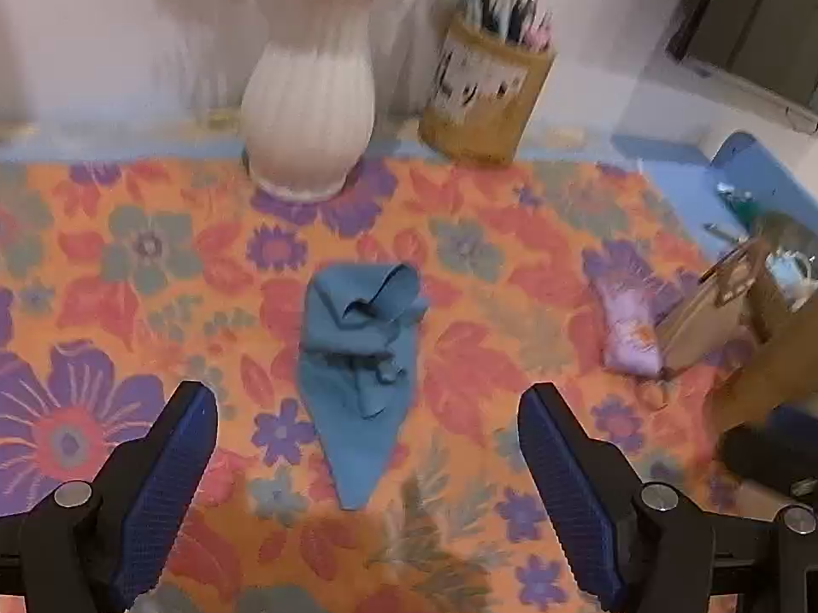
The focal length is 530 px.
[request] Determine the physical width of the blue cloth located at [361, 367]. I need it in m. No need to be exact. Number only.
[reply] 0.06
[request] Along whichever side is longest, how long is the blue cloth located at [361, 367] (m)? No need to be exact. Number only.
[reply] 0.12
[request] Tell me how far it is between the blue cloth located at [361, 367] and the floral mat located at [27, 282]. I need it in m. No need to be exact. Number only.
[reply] 0.21
